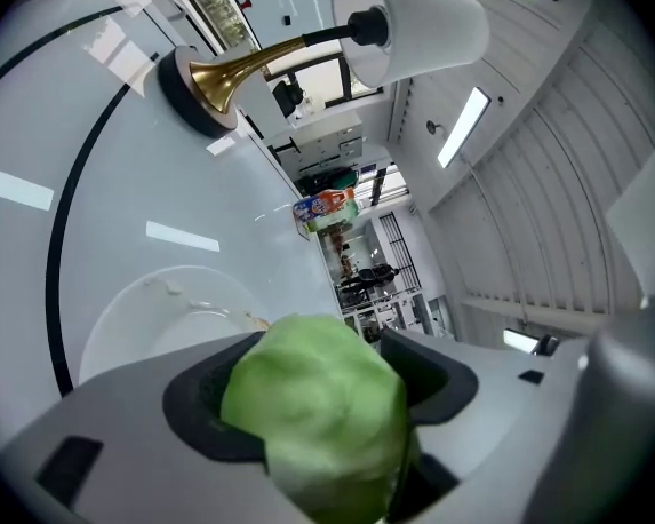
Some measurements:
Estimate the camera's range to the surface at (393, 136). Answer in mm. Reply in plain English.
Measured from the camera, the surface at (393, 136) is 3275 millimeters away.
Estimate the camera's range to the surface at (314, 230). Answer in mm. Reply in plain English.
Measured from the camera, the surface at (314, 230) is 569 millimeters away.
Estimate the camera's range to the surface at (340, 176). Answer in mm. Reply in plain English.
Measured from the camera, the surface at (340, 176) is 3708 millimeters away.
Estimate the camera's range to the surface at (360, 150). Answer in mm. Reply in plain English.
Measured from the camera, the surface at (360, 150) is 2999 millimeters away.
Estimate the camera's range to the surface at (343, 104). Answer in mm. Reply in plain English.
Measured from the camera, the surface at (343, 104) is 2430 millimeters away.
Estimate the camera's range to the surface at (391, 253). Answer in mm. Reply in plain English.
Measured from the camera, the surface at (391, 253) is 5019 millimeters away.
